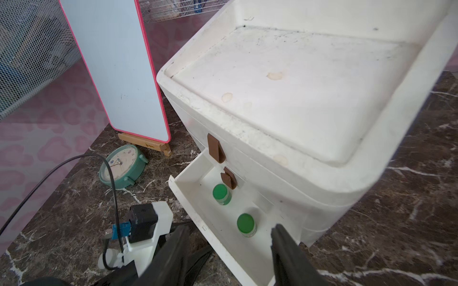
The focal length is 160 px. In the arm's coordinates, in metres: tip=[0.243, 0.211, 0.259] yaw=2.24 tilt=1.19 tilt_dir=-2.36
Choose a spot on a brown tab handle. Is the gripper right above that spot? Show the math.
Brown tab handle: pixel (215, 150)
Where the gripper would land: (231, 237)
Gap right in the picture ≈ -0.028 m
Gap up in the picture ≈ 0.097 m
Picture right, in the arm's axes = (cos(yaw), sin(yaw)) = (cos(2.24), sin(2.24)) = (-0.620, 0.784)
Picture up, in the arm's axes = (-sin(yaw), cos(yaw)) = (-0.784, -0.620)
Move = gap right × picture right + gap up × picture up = -0.028 × (-0.620, 0.784) + 0.097 × (-0.784, -0.620) = (-0.059, -0.082) m
Target = tip + move = (0.243, 0.211) + (-0.059, -0.082) = (0.184, 0.129) m
Length of the move = √((-0.059)² + (-0.082)²) = 0.101 m
Lined up (within 0.02 m)? 0.101 ≥ 0.02, so no
